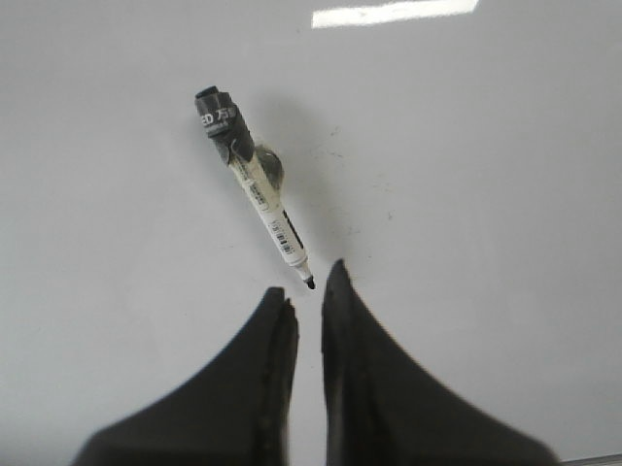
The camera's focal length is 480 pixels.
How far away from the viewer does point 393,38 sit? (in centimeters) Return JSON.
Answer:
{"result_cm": 27.2}
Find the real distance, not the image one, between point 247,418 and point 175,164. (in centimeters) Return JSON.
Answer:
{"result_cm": 24.8}
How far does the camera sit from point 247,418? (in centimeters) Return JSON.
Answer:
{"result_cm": 6.1}
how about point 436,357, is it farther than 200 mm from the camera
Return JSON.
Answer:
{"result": true}
